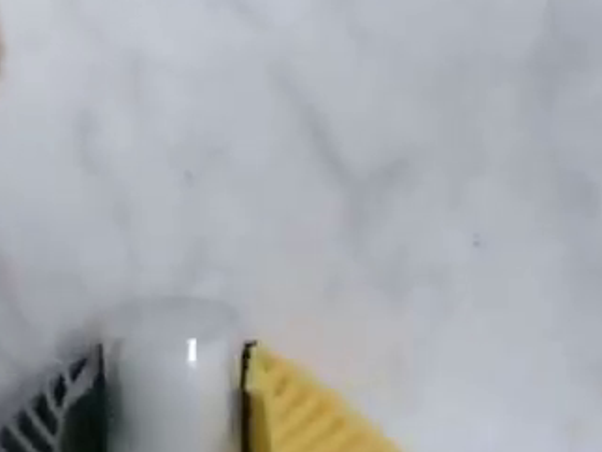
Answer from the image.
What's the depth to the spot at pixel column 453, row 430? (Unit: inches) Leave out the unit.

5.4

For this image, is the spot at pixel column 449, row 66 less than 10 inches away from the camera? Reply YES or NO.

YES

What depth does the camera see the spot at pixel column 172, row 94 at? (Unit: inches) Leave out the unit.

4.6

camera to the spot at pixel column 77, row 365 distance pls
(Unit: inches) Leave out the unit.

4.6

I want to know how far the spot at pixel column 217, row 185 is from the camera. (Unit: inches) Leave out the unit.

4.7

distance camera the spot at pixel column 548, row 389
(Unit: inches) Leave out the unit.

5.5

